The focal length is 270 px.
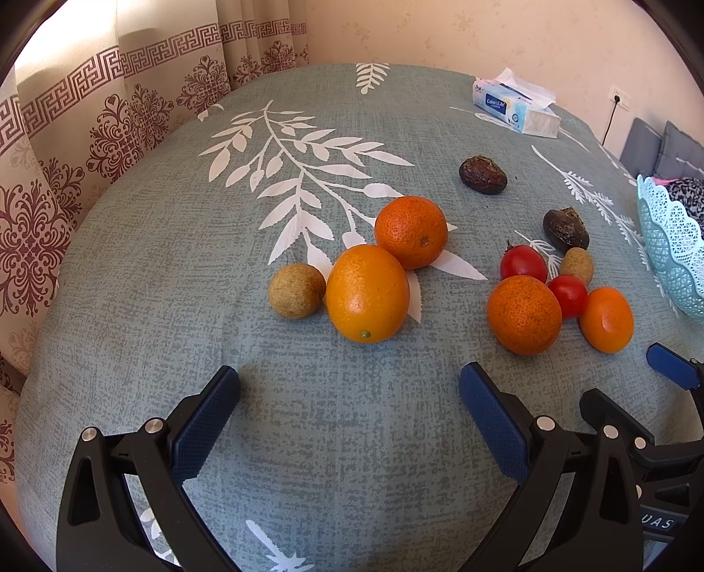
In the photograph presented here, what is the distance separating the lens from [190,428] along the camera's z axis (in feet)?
0.215

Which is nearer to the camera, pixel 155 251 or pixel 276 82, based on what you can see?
pixel 155 251

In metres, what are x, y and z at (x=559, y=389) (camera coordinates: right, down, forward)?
(0.106, 0.050, 0.098)

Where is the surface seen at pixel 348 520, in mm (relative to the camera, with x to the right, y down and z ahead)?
(0, 87, 75)

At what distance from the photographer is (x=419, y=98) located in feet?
1.044

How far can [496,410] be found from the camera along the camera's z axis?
72 millimetres

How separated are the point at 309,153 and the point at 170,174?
0.139 m

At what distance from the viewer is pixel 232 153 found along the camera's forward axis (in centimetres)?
22.2

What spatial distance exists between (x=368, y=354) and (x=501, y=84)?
0.457 m

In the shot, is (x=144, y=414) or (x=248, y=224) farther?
(x=248, y=224)

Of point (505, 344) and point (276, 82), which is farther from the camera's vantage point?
point (276, 82)

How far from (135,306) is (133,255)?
4.7 cm

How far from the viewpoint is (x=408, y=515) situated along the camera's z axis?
0.248 ft

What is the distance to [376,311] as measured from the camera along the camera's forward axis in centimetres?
10.3

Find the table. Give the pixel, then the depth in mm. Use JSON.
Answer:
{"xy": [176, 273], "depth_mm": 144}

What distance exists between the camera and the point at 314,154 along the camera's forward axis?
221mm

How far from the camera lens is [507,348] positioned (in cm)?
10.7

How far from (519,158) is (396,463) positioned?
0.304 m
